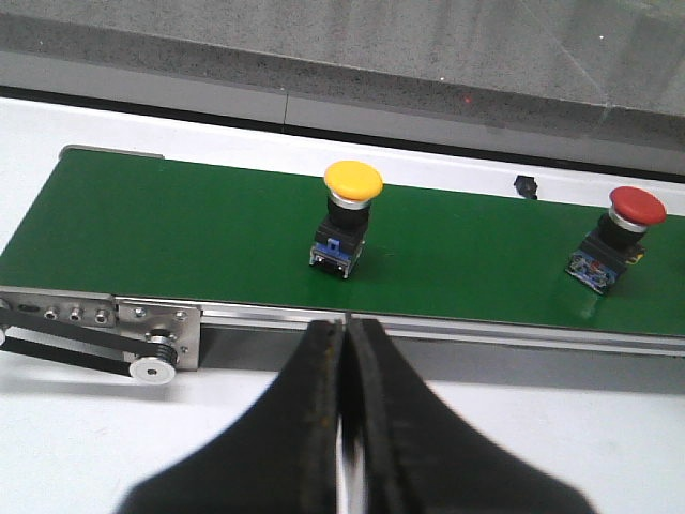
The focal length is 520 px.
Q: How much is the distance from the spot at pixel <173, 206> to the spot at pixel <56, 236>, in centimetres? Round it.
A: 8
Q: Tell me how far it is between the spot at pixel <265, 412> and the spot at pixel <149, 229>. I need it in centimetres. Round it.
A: 32
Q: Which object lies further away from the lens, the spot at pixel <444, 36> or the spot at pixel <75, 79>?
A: spot at pixel <444, 36>
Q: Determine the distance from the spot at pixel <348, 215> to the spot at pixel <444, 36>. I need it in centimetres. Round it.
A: 46
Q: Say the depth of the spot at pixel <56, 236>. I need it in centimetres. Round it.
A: 35
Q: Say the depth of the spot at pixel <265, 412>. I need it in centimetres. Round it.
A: 8
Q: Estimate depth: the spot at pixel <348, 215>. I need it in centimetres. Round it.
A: 33
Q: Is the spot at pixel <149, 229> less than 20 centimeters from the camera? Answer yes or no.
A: no
